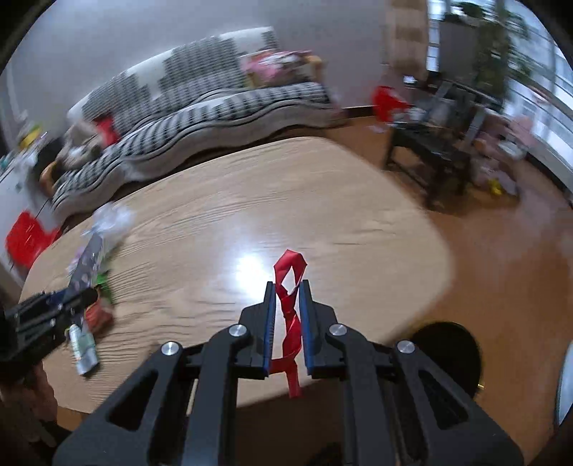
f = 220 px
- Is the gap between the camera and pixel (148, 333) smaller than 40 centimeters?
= Yes.
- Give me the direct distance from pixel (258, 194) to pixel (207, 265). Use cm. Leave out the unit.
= 17
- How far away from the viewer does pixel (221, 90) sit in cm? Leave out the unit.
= 111
